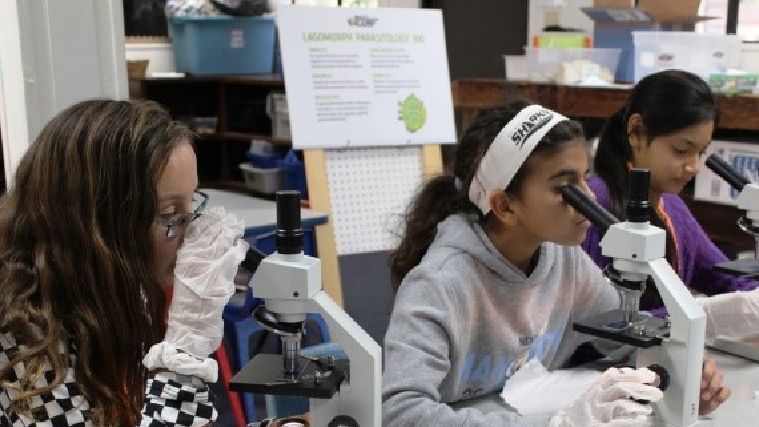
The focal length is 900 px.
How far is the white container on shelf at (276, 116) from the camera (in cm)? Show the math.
Edges: (274, 92), (281, 140)
Actual size ≈ 29.8 cm
Apparent size = √((281 - 274)² + (140 - 92)²) = 49 px
Depth = focal length · actual size / apparent size = 900 · 29.8 / 49 = 547.3 cm
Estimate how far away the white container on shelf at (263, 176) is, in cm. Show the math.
Edges: (242, 174), (282, 181)
Actual size ≈ 25.4 cm
Apparent size = √((282 - 242)² + (181 - 174)²) = 41 px
Depth = focal length · actual size / apparent size = 900 · 25.4 / 41 = 557.6 cm
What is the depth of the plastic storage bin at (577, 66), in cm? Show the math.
Edges: (524, 65), (617, 67)
Actual size ≈ 34.5 cm
Apparent size = √((617 - 524)² + (67 - 65)²) = 93 px
Depth = focal length · actual size / apparent size = 900 · 34.5 / 93 = 333.9 cm
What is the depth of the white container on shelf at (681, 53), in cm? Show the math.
Edges: (633, 56), (740, 54)
Actual size ≈ 37.8 cm
Apparent size = √((740 - 633)² + (56 - 54)²) = 107 px
Depth = focal length · actual size / apparent size = 900 · 37.8 / 107 = 317.9 cm
